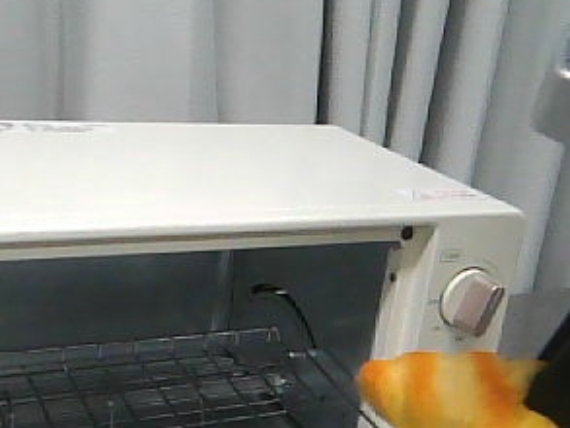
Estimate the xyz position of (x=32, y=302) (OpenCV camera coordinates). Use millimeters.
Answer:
(-174, 61, 650)

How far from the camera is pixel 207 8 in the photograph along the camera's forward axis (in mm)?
741

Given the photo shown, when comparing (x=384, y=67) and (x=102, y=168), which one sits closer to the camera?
(x=102, y=168)

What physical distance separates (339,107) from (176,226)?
1.358 feet

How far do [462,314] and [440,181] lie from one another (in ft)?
0.279

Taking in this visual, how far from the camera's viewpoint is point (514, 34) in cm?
93.4

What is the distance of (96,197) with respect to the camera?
465 millimetres

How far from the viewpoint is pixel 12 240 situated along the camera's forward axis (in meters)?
0.407

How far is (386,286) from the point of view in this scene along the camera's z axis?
547mm

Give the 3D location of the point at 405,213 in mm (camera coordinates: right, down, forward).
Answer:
(63, 0, 512)

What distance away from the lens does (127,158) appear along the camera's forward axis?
21.43 inches

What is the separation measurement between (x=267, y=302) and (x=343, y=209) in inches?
7.57

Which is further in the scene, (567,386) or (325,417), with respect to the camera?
(325,417)

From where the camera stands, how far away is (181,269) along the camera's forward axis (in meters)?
0.691

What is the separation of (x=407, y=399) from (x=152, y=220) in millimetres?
145

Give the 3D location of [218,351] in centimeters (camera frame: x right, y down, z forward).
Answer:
(-4.9, 10.2, 71.1)

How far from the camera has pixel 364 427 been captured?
23.32 inches

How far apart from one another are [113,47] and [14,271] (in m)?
0.189

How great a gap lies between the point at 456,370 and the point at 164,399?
295 mm

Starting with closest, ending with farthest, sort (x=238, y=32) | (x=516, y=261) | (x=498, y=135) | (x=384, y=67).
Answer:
(x=516, y=261)
(x=238, y=32)
(x=384, y=67)
(x=498, y=135)

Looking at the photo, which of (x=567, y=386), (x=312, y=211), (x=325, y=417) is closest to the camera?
(x=567, y=386)

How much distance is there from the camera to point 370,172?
0.587 metres

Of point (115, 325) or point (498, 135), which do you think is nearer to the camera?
point (115, 325)
